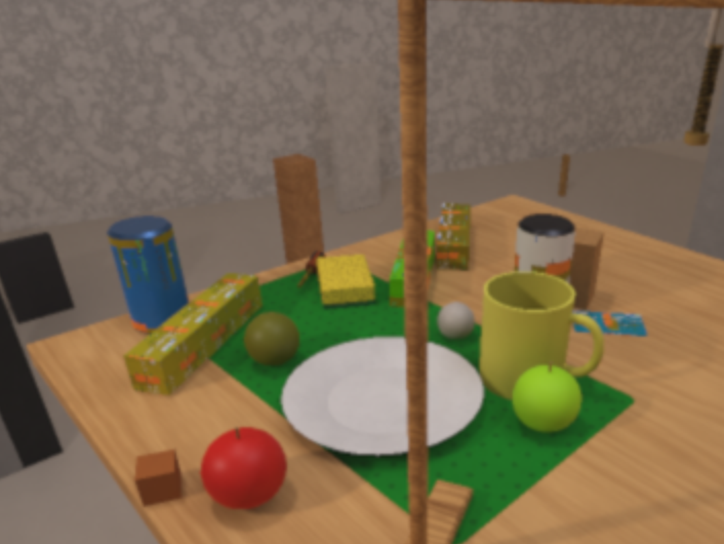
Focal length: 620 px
Q: Distance from camera to the bolt at (x=706, y=97): does it exceed 0.14 meters? (yes/no)
A: yes
Q: Along the viewing direction, how far away is point (x=458, y=212)?
A: 0.992 meters
Q: distance camera the box at (x=454, y=237)
A: 0.898 meters
Q: Can you tell how far the block at (x=158, y=477) is from the camera?
A: 0.497 meters
Q: Guess how far the ball at (x=271, y=339) is from the lens.
A: 0.652 meters
Q: So how far away from us is point (x=435, y=528) in this picture?
A: 0.443 meters
Q: Which lies at a shorter distance from the camera: point (x=238, y=290) or point (x=616, y=536)?
A: point (x=616, y=536)
Q: Let me know the depth of point (x=548, y=220).
A: 0.708 meters
